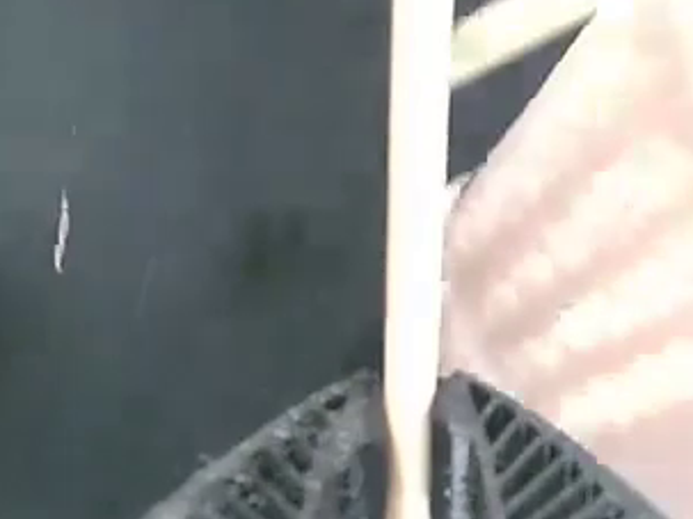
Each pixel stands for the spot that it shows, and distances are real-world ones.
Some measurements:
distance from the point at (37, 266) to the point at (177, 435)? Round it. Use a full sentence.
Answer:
The actual distance between the point at (37, 266) and the point at (177, 435) is close to 6 cm.
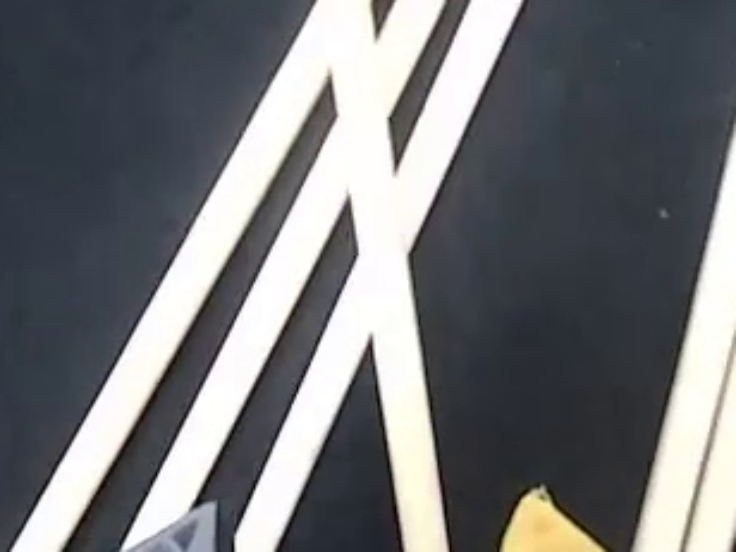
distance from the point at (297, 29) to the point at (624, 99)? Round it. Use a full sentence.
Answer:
The actual distance between the point at (297, 29) and the point at (624, 99) is close to 4 cm.
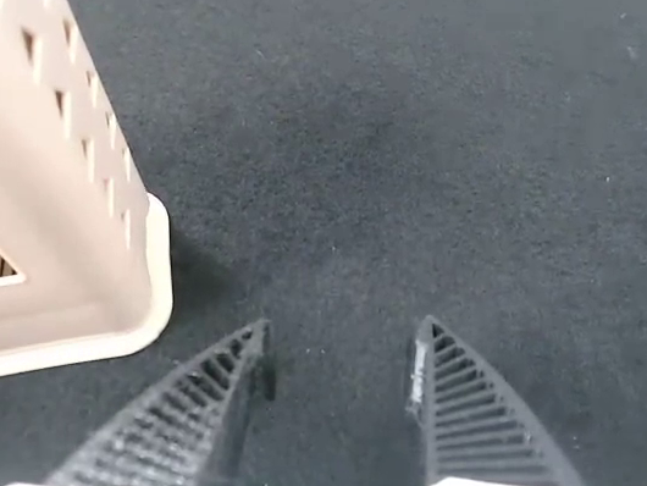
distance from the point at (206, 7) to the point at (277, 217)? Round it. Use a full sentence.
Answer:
The actual distance between the point at (206, 7) and the point at (277, 217) is close to 13 cm.
